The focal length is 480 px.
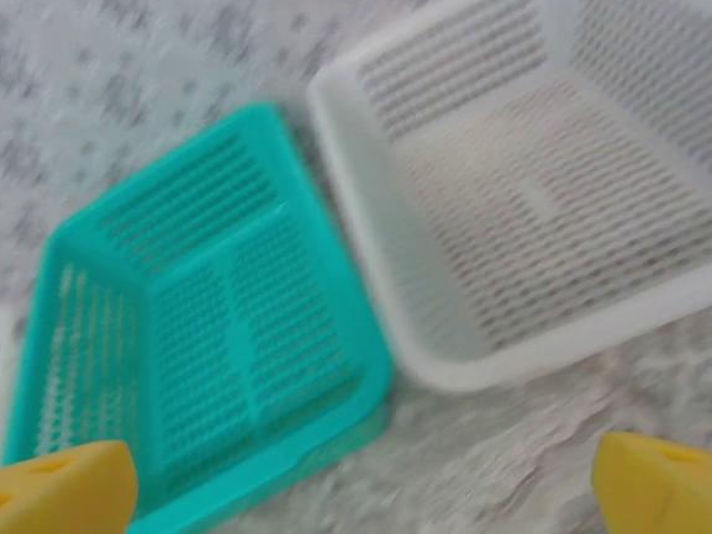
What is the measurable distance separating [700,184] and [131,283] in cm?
51.4

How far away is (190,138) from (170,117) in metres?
0.025

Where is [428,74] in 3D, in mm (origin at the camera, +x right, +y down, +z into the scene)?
(68, -180, 454)

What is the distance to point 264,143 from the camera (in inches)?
18.39

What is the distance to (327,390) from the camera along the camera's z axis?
0.360 m

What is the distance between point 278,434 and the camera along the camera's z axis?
35.6cm

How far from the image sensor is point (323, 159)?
0.523 m

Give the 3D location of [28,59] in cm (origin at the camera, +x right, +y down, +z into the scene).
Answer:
(-26.9, -17.1, 39.8)

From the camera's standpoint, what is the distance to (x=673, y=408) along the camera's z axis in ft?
0.872

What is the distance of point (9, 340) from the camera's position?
395 millimetres

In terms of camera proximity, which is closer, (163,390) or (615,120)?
(615,120)

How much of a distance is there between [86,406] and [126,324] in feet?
0.359

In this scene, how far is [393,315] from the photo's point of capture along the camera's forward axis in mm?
250

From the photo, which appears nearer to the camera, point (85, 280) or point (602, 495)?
point (602, 495)

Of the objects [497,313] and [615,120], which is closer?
[497,313]

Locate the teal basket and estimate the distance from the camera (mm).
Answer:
(196,315), 471 mm

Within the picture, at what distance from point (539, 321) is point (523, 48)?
0.277 metres

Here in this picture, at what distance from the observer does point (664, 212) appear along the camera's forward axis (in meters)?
0.332
